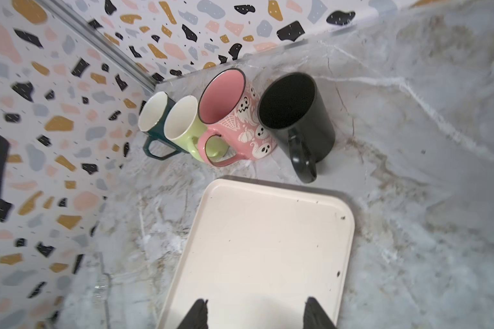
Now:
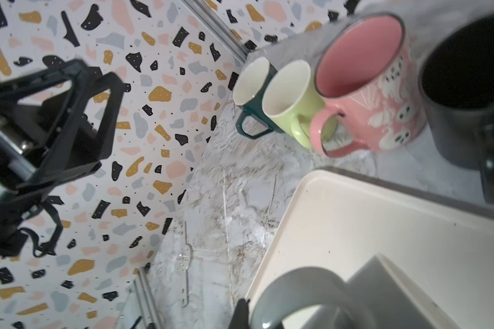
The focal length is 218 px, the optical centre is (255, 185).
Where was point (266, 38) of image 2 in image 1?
[171, 72]
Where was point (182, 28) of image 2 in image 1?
[81, 59]
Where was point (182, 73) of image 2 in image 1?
[85, 103]
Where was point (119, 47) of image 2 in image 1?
[1, 76]
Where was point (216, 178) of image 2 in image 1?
[132, 201]
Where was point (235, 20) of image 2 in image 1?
[139, 55]
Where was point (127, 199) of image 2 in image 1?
[21, 241]
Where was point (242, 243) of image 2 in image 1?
[161, 255]
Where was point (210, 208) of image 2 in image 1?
[127, 232]
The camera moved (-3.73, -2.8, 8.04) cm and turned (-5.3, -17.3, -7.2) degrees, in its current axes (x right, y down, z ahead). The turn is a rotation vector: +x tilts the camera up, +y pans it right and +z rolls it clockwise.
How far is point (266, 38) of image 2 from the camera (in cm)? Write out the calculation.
Same point in image 1: (171, 72)
Lens distortion: small, but non-square pixels can throw off triangulation
Depth by eye ≈ 61.6 cm
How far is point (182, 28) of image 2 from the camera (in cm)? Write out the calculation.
Same point in image 1: (81, 59)
Lens distortion: small, but non-square pixels can throw off triangulation
Depth by eye ≈ 61.2 cm
